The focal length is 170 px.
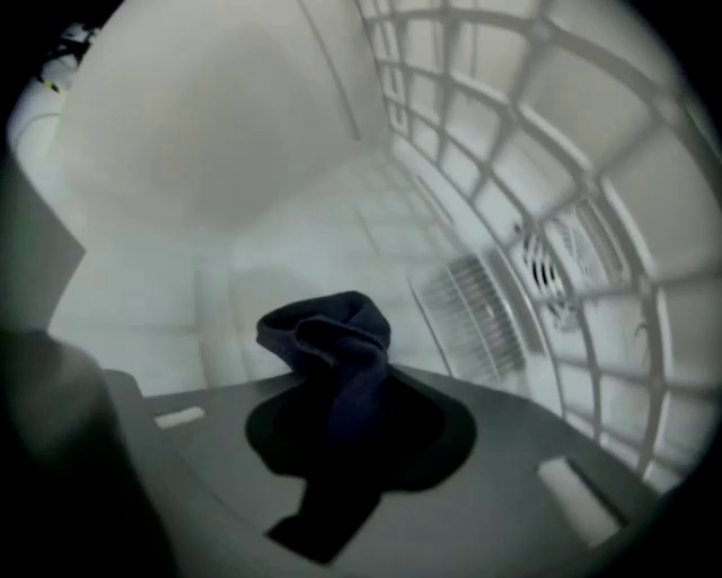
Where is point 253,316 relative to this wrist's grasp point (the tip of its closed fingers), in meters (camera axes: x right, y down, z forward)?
(-0.085, -0.024, 0.019)

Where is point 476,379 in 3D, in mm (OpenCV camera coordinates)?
(65, 56, 79)

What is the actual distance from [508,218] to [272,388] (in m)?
0.16

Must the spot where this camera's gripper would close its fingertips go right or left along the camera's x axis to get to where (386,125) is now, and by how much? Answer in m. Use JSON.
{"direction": "right", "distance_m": 0.027}

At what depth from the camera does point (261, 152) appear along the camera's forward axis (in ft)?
0.33

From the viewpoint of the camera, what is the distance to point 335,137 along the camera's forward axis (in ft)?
0.37

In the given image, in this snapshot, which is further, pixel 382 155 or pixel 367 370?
pixel 382 155

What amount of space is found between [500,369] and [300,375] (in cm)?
11.0

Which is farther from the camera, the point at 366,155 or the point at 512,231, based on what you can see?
the point at 366,155

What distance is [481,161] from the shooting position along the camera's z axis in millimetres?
61

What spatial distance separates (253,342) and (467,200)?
7.29 inches

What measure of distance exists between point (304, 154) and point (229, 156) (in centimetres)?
5.9

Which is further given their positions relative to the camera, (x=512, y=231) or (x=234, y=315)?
(x=234, y=315)

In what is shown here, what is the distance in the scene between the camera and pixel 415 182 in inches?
4.88

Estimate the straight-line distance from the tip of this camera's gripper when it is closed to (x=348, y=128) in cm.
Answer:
17.8

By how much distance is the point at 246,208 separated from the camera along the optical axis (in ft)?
0.44

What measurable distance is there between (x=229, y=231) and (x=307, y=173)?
0.316 feet

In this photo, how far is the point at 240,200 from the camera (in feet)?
0.41

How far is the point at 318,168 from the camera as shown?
131 mm

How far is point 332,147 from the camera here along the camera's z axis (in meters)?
0.12

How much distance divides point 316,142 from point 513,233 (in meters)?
0.16

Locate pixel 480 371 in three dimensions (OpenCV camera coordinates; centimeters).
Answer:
(6.7, 5.2, 7.9)

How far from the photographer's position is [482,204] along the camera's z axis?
9.7 cm

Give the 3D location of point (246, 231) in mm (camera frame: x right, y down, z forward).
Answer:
(-112, -48, 141)
